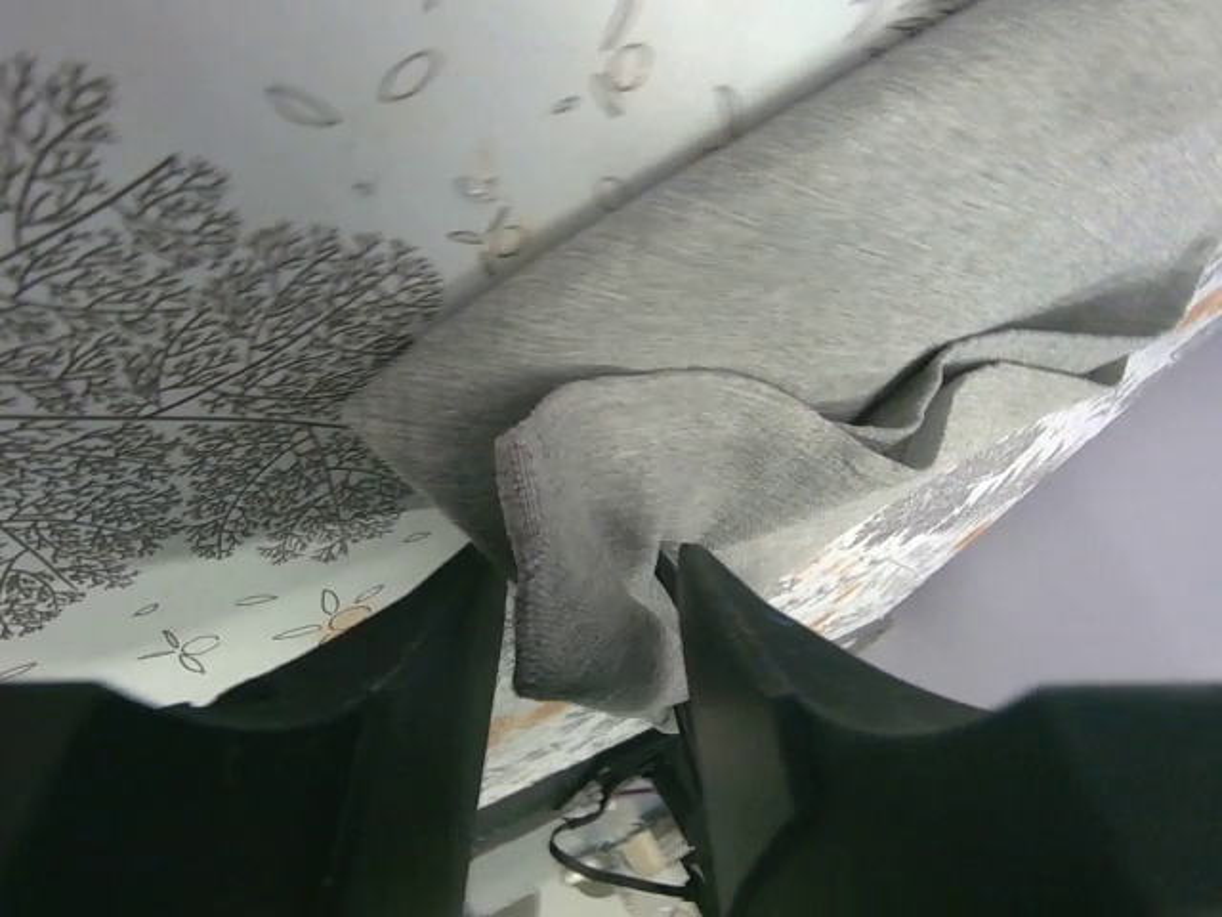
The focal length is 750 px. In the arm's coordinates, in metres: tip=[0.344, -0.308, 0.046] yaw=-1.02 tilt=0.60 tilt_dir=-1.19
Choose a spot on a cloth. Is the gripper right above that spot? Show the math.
Cloth: at (927, 258)
Spot straight below the gripper: (589, 556)
Offset right in the picture: about 0.104 m
Offset up in the picture: about 0.016 m
Picture right, in the arm's axes = (cos(yaw), sin(yaw)) = (cos(-1.02), sin(-1.02)) = (0.523, -0.852)
Picture up, in the arm's axes = (-sin(yaw), cos(yaw)) = (0.852, 0.523)
Move = offset right * picture right + offset up * picture up = 0.104 * (0.523, -0.852) + 0.016 * (0.852, 0.523) = (0.068, -0.080) m
Target = tip + move = (0.344, -0.308) + (0.068, -0.080) = (0.412, -0.388) m
Distance to move = sqrt(0.068^2 + (-0.080)^2) = 0.105 m
Lined up (within 0.02 m)? 0.105 >= 0.02, so no
